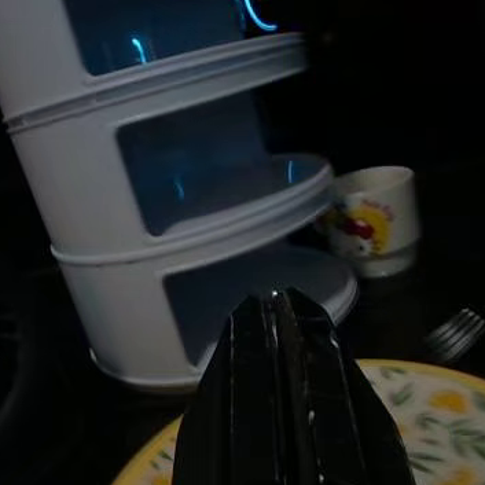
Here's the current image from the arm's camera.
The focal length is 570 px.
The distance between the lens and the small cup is 47.6 cm.
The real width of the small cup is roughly 7.7 cm.
